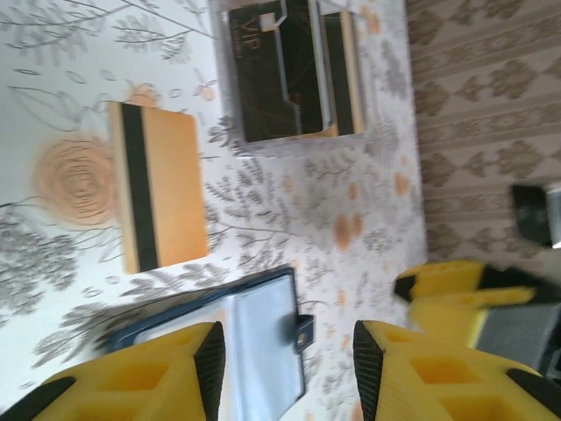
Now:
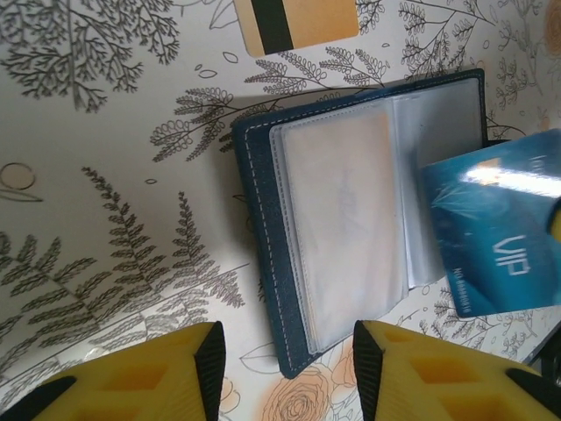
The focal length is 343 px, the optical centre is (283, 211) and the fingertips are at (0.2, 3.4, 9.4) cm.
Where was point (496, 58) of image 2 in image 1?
[303, 257]
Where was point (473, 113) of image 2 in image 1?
[288, 298]
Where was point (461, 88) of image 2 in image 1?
[278, 283]
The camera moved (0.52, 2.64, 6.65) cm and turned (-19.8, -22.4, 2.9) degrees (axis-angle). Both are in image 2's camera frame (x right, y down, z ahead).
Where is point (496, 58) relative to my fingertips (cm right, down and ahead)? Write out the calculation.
Match in image 1: (303, 257)
Lens distortion: small
Without the rotation = (303, 257) rotated by (19.8, 22.4, -2.9) degrees = (451, 129)
Disparity in y = 129 - 58 = 71 px
Pixels from centre = 129 - 211 = -82 px
Depth = (focal length · move down - pixels from centre · move ahead) / disparity = (343 · 2.64 - (-82) · 6.65) / 71 = (905.52 - (-545.3)) / 71 = 1450.82 / 71 = 20.4 cm
Right of the camera ≈ 12.9 cm
Down from the camera ≈ -9.2 cm
From the fingertips = (right, down, depth) - fingertips = (12.9, -9.2, 20.4) - (0.2, 3.4, 9.4) = (12.7, -12.6, 11.0) cm
Between the fingers? no
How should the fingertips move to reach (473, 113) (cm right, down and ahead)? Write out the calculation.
Match in image 1: (288, 298)
Lens distortion: small
Without the rotation = (288, 298) rotated by (19.8, 22.4, -2.9) degrees = (431, 174)
Disparity in y = 174 - 113 = 61 px
Pixels from centre = 174 - 211 = -37 px
Depth = (focal length · move down - pixels from centre · move ahead) / disparity = (343 · 2.64 - (-37) · 6.65) / 61 = (905.52 - (-246.05)) / 61 = 1151.57 / 61 = 18.9 cm
Right of the camera = (x - centre x) · depth / focal length = (473 - 283) · 18.9 / 343 = 10.5 cm
Down from the camera = (y - centre y) · depth / focal length = (113 - 211) · 18.9 / 343 = -5.4 cm
From the fingertips = (right, down, depth) - fingertips = (10.5, -5.4, 18.9) - (0.2, 3.4, 9.4) = (10.3, -8.8, 9.5) cm
Between the fingers? no
